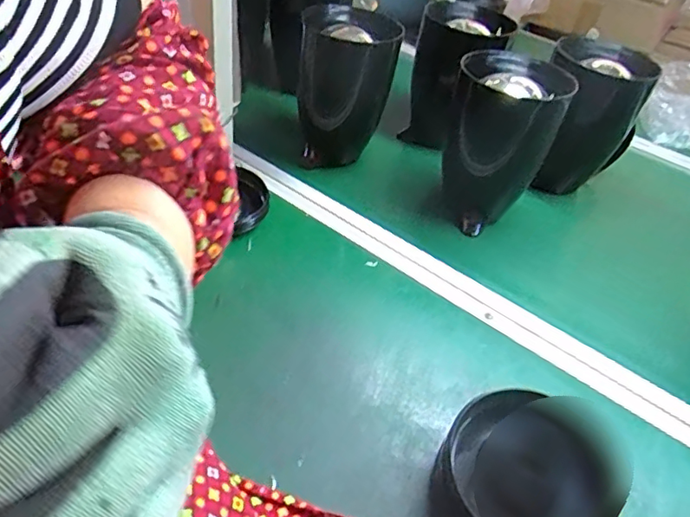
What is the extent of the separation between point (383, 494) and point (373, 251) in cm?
28.9

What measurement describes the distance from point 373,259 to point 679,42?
1.658 meters

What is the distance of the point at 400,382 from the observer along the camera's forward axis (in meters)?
0.508

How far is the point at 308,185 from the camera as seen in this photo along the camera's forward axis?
711mm

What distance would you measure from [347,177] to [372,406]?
0.382 m

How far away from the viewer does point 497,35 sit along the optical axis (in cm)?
71.8

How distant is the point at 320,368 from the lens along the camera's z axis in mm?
515

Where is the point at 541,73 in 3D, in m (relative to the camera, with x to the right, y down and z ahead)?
(0.229, -0.216, 0.633)

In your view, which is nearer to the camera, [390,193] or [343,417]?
[343,417]

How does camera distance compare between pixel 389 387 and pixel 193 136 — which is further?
pixel 389 387

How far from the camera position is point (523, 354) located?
1.836ft

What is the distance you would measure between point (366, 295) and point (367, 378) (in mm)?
110

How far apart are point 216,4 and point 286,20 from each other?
27.0 cm

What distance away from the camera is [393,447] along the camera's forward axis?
460 millimetres

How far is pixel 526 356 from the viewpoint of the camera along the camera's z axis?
21.92 inches

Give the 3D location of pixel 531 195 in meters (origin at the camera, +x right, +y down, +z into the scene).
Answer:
(0.263, -0.089, 0.769)

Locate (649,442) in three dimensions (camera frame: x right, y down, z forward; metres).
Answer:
(0.270, 0.163, 0.490)

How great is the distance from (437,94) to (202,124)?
66.5cm

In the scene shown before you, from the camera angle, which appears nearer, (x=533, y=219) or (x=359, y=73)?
(x=359, y=73)

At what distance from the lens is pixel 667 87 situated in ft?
3.582

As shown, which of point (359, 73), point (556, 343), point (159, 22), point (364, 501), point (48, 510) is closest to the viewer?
point (48, 510)

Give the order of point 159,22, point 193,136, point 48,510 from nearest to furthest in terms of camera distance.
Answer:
1. point 48,510
2. point 193,136
3. point 159,22

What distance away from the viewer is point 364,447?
459 mm
